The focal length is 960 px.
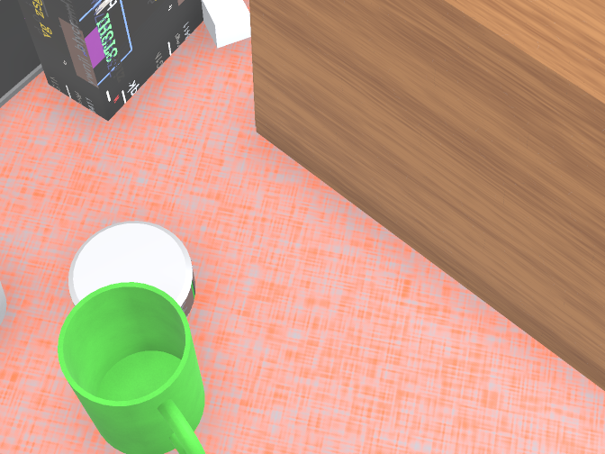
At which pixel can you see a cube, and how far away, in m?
(226, 21), 0.772 m

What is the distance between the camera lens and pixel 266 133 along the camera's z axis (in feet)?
2.453

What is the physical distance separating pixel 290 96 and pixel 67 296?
0.214 m

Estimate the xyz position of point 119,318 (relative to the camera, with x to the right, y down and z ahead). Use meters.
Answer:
(-0.116, 0.058, 0.610)

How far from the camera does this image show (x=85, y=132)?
756 millimetres

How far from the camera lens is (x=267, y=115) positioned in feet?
2.375

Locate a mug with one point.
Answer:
(131, 363)

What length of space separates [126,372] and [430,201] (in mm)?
238

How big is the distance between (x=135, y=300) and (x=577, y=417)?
0.310m

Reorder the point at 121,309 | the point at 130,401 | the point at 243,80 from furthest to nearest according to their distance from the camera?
the point at 243,80
the point at 121,309
the point at 130,401

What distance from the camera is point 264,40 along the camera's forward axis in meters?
0.647

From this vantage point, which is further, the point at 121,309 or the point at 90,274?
the point at 90,274

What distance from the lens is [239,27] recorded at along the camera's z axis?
78.5cm

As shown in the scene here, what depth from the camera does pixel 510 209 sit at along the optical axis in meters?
0.584

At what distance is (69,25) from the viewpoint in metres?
0.667

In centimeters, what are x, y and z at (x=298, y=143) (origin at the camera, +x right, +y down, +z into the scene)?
(-0.3, -6.3, 72.2)

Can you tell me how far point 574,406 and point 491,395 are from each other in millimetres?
58

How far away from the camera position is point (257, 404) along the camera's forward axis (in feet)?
2.156
